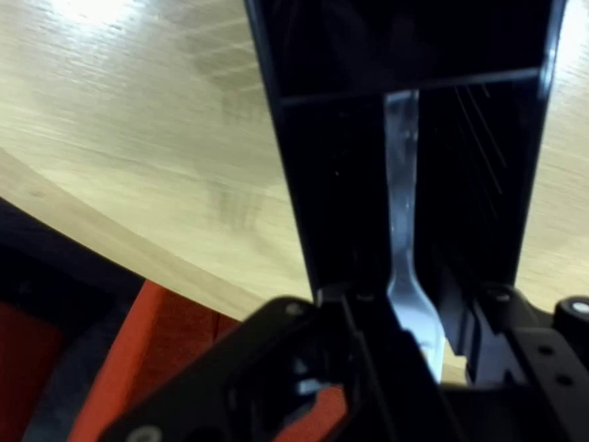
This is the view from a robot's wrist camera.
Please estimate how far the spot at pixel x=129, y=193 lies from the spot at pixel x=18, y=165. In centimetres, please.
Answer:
About 5.4 cm.
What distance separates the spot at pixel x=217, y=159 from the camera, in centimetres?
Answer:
Estimated at 24.2 cm.
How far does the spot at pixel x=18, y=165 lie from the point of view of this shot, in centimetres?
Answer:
25.0 cm or so.
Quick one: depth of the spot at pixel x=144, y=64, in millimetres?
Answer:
211 mm, roughly.
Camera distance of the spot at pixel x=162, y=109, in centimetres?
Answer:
Roughly 22.5 cm.
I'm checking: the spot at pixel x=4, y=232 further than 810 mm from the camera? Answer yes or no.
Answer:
yes
